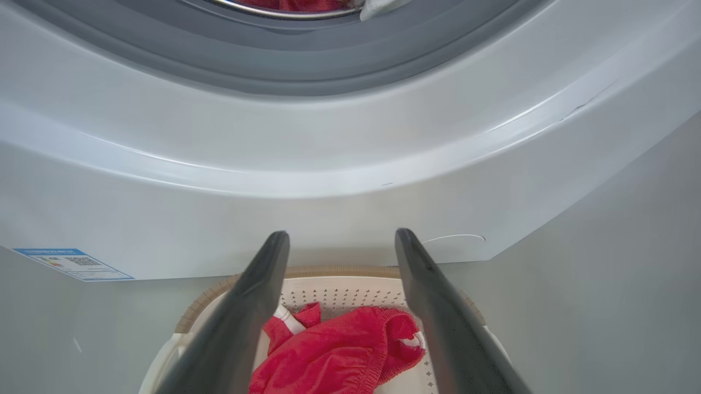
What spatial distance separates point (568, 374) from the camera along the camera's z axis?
16.02 inches

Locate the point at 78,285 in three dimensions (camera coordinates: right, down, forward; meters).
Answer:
(-0.363, 0.102, 0.337)

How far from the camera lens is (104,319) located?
12.81 inches

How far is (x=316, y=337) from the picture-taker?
0.287 metres

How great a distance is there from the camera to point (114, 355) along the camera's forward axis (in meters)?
0.310

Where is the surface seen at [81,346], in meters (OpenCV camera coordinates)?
(-0.329, 0.167, 0.306)

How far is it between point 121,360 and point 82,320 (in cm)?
7.5

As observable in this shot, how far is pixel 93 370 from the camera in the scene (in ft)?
0.976

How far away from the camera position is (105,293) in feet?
1.111

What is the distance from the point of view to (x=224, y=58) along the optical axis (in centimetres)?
16.2

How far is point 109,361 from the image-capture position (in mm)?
306

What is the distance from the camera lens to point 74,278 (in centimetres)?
33.9

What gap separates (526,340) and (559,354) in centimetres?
6.4

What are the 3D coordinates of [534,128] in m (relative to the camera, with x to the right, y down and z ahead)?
(0.129, -0.058, 0.185)
